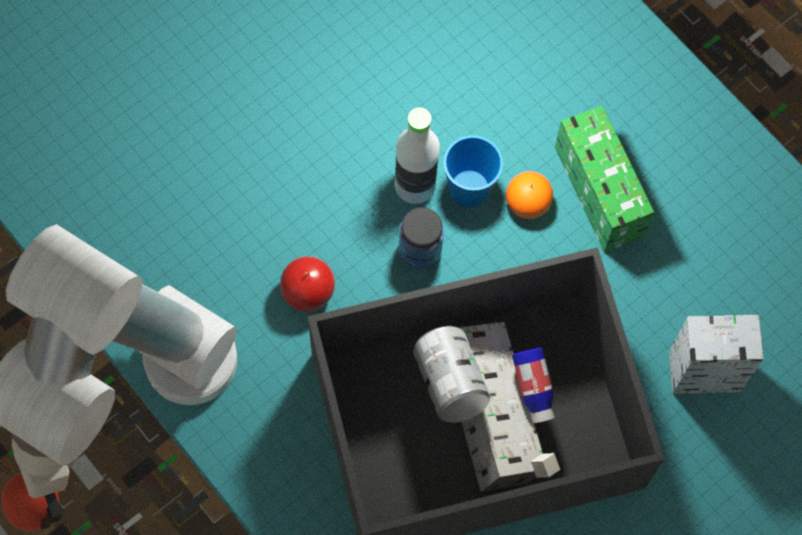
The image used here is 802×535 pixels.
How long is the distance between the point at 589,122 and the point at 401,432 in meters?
0.51

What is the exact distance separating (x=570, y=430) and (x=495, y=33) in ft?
2.05

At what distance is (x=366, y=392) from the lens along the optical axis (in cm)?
246.3

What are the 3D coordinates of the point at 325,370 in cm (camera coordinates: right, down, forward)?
(-9.9, 13.5, 229.8)

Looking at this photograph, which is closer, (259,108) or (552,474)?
(552,474)

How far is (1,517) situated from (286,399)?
1.08 m

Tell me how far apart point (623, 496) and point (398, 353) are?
1.214 feet

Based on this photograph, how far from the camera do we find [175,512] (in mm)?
3331

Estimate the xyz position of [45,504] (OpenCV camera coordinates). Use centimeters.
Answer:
(-43.2, 28.8, 214.0)

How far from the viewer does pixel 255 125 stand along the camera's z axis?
2.60m

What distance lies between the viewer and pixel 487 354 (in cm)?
240.5

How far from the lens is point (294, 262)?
246.4 centimetres

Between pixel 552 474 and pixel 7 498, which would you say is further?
pixel 552 474

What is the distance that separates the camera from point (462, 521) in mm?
2307

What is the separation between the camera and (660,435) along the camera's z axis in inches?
96.53

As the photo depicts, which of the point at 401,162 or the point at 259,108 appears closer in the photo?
the point at 401,162

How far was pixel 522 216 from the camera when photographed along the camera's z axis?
2.53 meters
